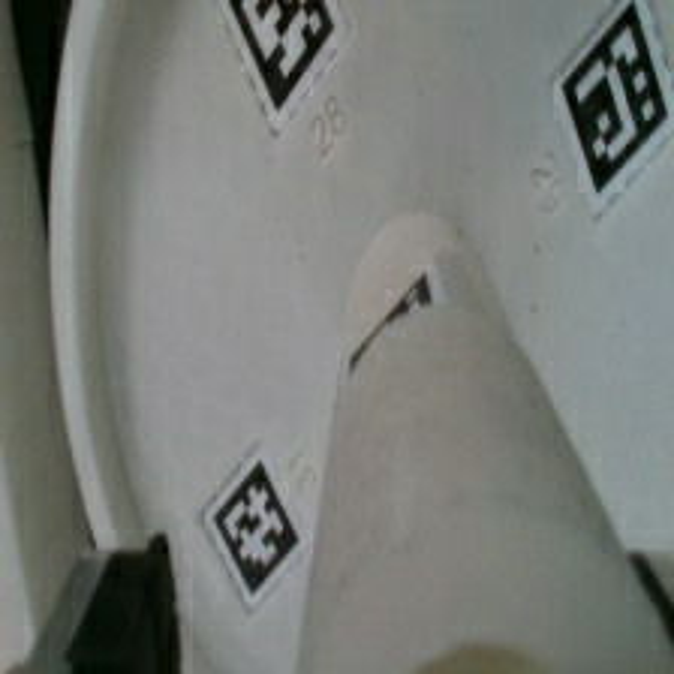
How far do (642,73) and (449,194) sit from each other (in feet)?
0.170

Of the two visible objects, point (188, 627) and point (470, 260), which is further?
point (188, 627)

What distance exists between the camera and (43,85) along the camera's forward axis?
5.36 inches

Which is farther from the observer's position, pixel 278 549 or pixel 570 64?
pixel 278 549

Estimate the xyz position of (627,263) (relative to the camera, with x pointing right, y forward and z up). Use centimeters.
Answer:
(8.0, 13.3, 1.1)

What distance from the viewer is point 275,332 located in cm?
14.3

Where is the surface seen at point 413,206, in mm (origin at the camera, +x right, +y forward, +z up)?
(20, 134, 20)

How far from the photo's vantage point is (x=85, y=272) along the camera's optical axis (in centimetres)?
13.8

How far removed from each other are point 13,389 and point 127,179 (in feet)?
0.152

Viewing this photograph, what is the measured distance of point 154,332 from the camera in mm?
145

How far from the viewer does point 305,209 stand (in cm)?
13.6

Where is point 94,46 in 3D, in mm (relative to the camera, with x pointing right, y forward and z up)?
(-64, 123, 41)

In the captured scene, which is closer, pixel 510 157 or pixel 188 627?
pixel 510 157

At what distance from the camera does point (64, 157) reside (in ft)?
0.420

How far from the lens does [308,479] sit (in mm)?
151

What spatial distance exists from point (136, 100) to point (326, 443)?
78mm

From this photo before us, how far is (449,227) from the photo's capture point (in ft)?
0.440

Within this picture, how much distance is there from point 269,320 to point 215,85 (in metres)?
0.040

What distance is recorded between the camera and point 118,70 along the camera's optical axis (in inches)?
5.12

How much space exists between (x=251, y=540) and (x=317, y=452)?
1.11 inches
